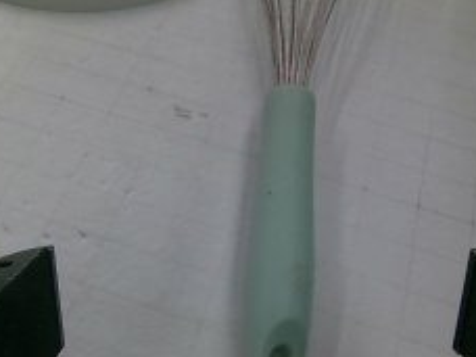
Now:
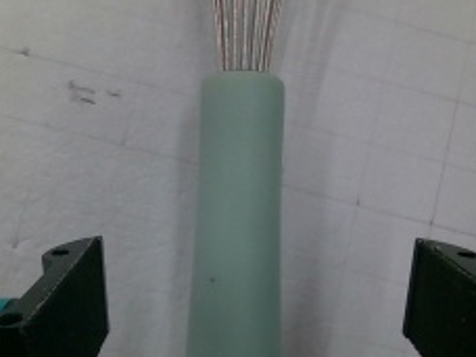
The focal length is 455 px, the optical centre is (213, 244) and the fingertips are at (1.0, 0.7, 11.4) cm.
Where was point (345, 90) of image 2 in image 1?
[354, 125]
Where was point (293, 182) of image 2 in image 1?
[320, 173]
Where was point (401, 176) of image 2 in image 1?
[394, 175]
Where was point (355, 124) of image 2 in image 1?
[361, 143]
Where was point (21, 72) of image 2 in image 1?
[145, 99]
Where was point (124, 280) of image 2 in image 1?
[200, 220]
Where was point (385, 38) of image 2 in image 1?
[378, 100]
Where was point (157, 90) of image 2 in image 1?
[232, 115]
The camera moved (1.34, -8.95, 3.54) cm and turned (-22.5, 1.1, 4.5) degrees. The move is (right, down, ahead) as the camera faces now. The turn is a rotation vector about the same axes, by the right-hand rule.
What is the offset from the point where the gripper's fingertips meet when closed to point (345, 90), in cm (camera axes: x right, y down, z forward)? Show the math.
Match in image 1: (354, 125)
Lens distortion: small
Without the rotation = (354, 125) rotated by (22.5, -1.1, -4.5) degrees = (354, -113)
Parallax in y = -113 - 90 = -203 px
Pixels from centre = -113 - 244 = -357 px
Depth = (focal length * move down - pixels from centre * move ahead) / parallax = (455 * (-8.95) - (-357) * 3.54) / (-203) = (-4072.25 - (-1263.78)) / (-203) = -2808.47 / (-203) = 13.8 cm
Right of the camera = (x - centre x) * depth / focal length = (345 - 213) * 13.8 / 455 = 4.0 cm
Down from the camera = (y - centre y) * depth / focal length = (90 - 244) * 13.8 / 455 = -4.7 cm
From the fingertips = (right, down, depth) - fingertips = (4.0, -4.7, 13.8) - (1.0, 0.7, 11.4) = (3.0, -5.4, 2.4) cm
Would the fingertips close on that exact spot? no
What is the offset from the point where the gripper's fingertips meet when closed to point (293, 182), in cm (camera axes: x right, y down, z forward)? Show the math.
Match in image 1: (320, 173)
Lens distortion: small
Without the rotation = (320, 173) rotated by (22.5, -1.1, -4.5) degrees = (313, -42)
Parallax in y = -42 - 182 = -224 px
Pixels from centre = -42 - 244 = -286 px
Depth = (focal length * move down - pixels from centre * move ahead) / parallax = (455 * (-8.95) - (-286) * 3.54) / (-224) = (-4072.25 - (-1012.44)) / (-224) = -3059.81 / (-224) = 13.7 cm
Right of the camera = (x - centre x) * depth / focal length = (293 - 213) * 13.7 / 455 = 2.4 cm
Down from the camera = (y - centre y) * depth / focal length = (182 - 244) * 13.7 / 455 = -1.9 cm
From the fingertips = (right, down, depth) - fingertips = (2.4, -1.9, 13.7) - (1.0, 0.7, 11.4) = (1.4, -2.6, 2.3) cm
Would the fingertips close on that exact spot? no
